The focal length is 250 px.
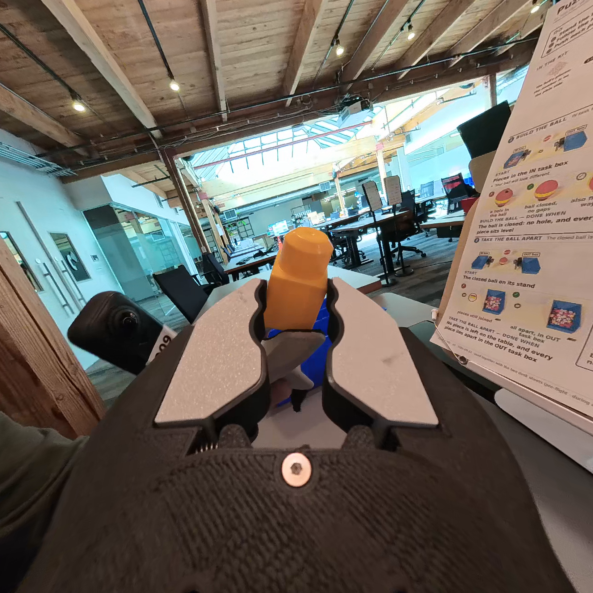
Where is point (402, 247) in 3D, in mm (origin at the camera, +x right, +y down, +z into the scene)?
(1699, -779, 3984)

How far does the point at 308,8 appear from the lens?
2996 mm

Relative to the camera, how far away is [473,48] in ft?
15.572

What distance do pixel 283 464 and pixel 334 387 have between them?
0.085ft

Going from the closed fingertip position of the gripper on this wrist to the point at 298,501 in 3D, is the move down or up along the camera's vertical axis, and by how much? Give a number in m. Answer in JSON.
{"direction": "down", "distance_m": 0.046}

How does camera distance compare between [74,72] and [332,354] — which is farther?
[74,72]

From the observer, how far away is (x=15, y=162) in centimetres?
360.2

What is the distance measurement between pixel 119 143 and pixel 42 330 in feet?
16.972

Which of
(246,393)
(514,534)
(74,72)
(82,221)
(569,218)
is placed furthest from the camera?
(82,221)

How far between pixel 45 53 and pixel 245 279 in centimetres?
347.0

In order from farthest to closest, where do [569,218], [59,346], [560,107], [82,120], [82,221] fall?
1. [82,221]
2. [82,120]
3. [59,346]
4. [560,107]
5. [569,218]

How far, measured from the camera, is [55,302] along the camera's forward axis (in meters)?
3.414

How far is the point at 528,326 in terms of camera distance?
25.5 centimetres

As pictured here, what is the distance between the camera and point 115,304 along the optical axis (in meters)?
0.182

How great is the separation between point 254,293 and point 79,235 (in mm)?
5866

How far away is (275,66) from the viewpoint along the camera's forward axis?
3.967 metres

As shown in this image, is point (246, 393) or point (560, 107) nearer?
point (246, 393)

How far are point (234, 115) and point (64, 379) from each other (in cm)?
527.9

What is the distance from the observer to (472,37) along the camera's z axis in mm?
4692

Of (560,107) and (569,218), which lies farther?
(560,107)

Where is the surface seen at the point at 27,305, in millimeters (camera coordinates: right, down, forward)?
(-785, 27, 725)

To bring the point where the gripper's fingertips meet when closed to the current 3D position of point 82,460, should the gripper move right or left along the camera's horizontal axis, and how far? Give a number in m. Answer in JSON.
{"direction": "left", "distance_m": 0.048}

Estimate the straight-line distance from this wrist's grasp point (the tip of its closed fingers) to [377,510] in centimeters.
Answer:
11.1

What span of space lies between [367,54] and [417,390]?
574.4cm

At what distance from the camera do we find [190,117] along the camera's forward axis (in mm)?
4556

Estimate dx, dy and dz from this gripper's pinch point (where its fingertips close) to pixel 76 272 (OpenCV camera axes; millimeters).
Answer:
(-3561, -380, 3887)

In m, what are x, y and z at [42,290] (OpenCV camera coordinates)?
(-3.345, -0.075, 3.280)
